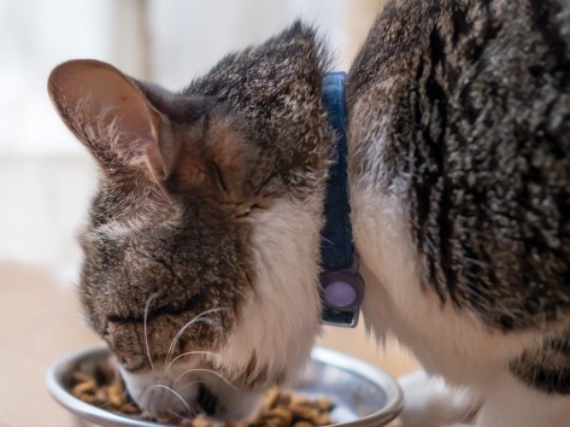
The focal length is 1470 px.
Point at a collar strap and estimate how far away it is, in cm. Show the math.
Position in the image: (339, 222)
Endpoints: (334, 72), (341, 326)
Size in pixels = sqrt((341 - 334)**2 + (326 - 72)**2) = 254 px
Real size ~ 10.8 cm
Distance from the camera = focal length * real size / size in pixels = 1470 * 10.8 / 254 = 62.5 cm
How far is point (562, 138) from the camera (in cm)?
56.9
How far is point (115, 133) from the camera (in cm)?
61.2
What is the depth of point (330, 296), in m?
0.627
